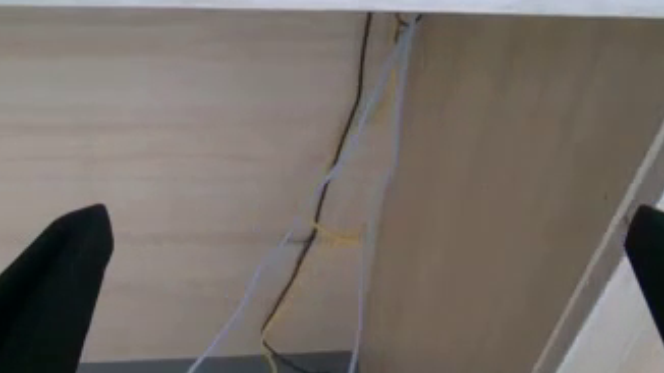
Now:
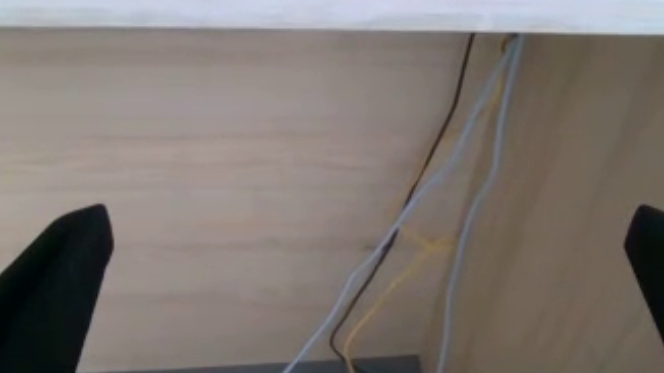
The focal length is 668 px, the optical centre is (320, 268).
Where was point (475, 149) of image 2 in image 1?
[383, 142]
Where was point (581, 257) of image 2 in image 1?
[457, 251]
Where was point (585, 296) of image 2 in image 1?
[460, 290]
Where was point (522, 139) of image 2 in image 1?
[417, 131]
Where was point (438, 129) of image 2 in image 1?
[344, 121]
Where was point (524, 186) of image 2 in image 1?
[418, 178]
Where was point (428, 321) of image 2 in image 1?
[360, 316]
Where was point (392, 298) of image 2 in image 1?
[319, 293]
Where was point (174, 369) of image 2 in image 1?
[106, 361]
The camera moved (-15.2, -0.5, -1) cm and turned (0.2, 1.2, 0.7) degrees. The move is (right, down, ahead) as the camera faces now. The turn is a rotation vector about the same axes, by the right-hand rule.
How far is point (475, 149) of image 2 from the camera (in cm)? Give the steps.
In image 1: (383, 142)
Lens distortion: small
Without the rotation = (383, 142) rotated by (-0.2, -1.2, -0.7) degrees = (367, 144)
Disparity in x = 367 - 475 = -108 px
Pixels from centre = 367 - 320 = 47 px
Depth = (focal length × move right - pixels from centre × move ahead) / disparity = (668 × (-15.2) - 47 × (-1)) / (-108) = (-10153.6 - (-47)) / (-108) = -10106.6 / (-108) = 93.6 cm
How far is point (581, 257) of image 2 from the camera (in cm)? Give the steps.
In image 1: (457, 251)
Lens distortion: small
Without the rotation = (457, 251) rotated by (-0.2, -1.2, -0.7) degrees = (442, 252)
Disparity in x = 442 - 581 = -139 px
Pixels from centre = 442 - 320 = 122 px
Depth = (focal length × move right - pixels from centre × move ahead) / disparity = (668 × (-15.2) - 122 × (-1)) / (-139) = (-10153.6 - (-122)) / (-139) = -10031.6 / (-139) = 72.2 cm
